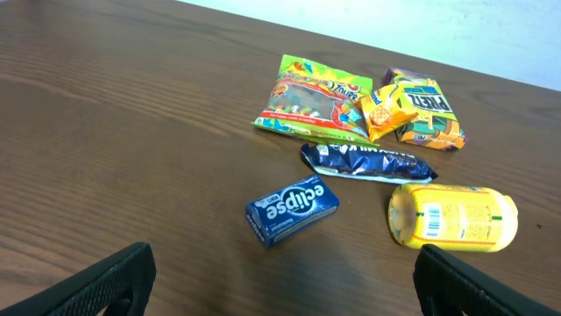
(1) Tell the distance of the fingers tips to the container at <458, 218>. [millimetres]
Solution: 196 mm in a straight line.
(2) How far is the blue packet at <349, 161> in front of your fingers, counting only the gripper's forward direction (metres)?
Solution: 0.196 m.
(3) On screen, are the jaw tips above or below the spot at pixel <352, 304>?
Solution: In the picture, the jaw tips are above the spot at pixel <352, 304>.
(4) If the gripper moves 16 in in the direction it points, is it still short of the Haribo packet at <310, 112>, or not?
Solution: No
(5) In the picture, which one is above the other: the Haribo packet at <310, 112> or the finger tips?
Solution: The Haribo packet at <310, 112> appears above the finger tips in the picture.
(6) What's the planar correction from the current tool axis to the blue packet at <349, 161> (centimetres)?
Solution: It's 7.0 cm to the right and 6.2 cm down in the gripper's frame.
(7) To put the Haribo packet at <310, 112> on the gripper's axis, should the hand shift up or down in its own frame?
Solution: Go down.
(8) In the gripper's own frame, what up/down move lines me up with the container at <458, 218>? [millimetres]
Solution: For the arm to point straight at the container at <458, 218>, its up/down shift in the tool frame is 71 mm down.
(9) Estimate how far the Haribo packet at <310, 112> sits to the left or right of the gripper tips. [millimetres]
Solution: Approximately 33 mm to the right.
